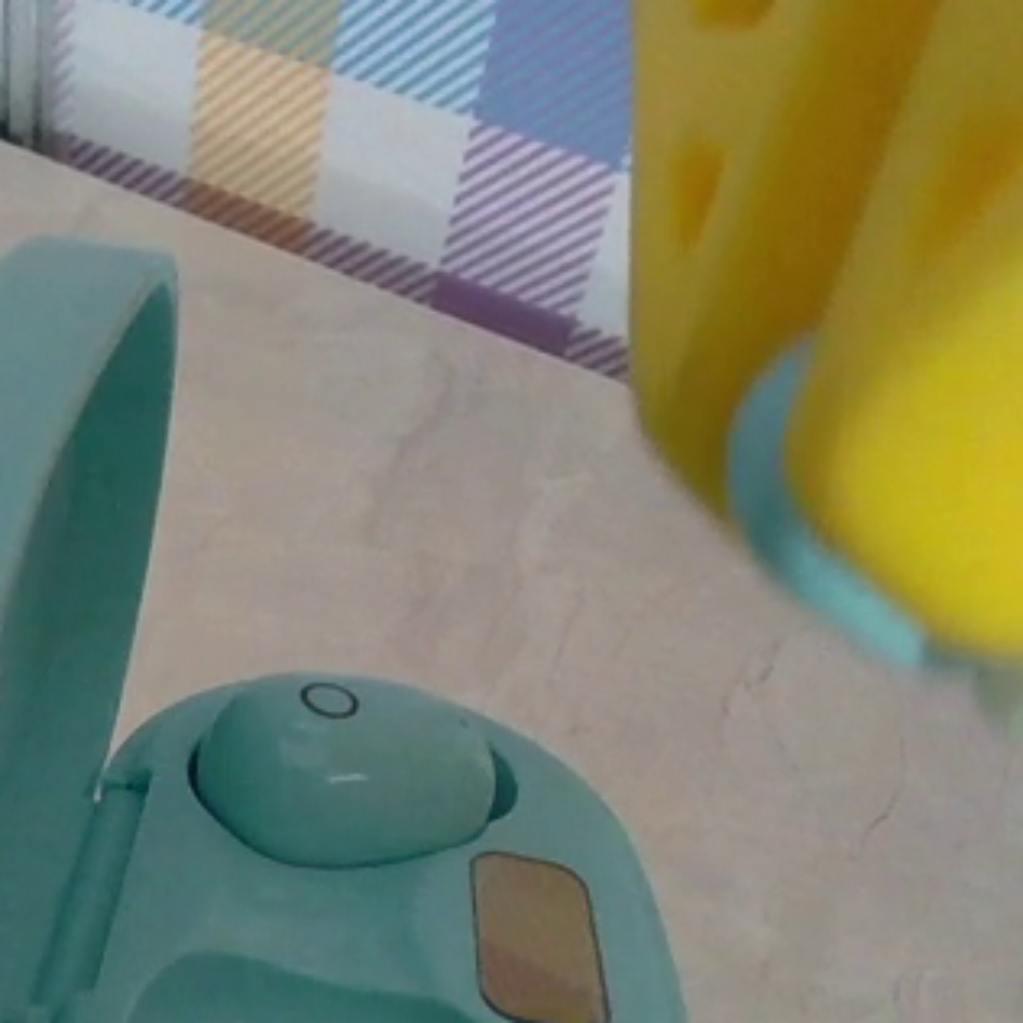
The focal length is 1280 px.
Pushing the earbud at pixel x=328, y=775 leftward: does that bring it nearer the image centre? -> no
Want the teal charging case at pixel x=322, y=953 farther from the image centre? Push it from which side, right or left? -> right
